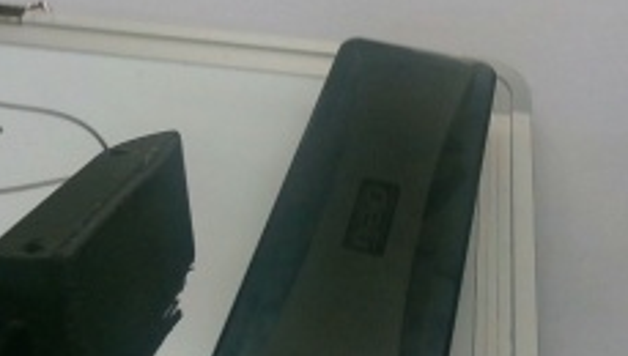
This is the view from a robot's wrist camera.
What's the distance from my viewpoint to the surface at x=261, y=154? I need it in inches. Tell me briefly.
The surface at x=261, y=154 is at a depth of 7.9 inches.
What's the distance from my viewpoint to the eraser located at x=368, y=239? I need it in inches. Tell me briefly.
The eraser located at x=368, y=239 is at a depth of 5.7 inches.
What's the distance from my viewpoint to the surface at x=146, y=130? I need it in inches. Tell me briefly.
The surface at x=146, y=130 is at a depth of 8.2 inches.
